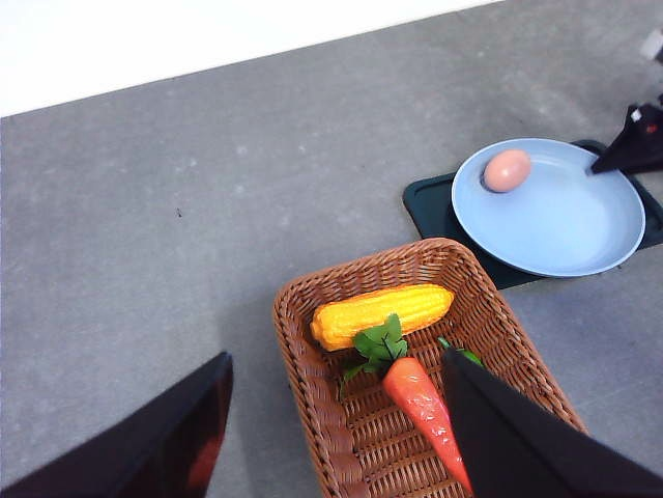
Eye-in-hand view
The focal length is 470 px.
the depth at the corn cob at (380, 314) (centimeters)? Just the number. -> 42.4
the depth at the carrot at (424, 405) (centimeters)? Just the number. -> 38.6
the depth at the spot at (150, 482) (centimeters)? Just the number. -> 8.0
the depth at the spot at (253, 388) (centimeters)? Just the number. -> 45.0
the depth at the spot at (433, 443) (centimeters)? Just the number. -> 37.9
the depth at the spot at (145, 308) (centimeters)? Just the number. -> 50.8
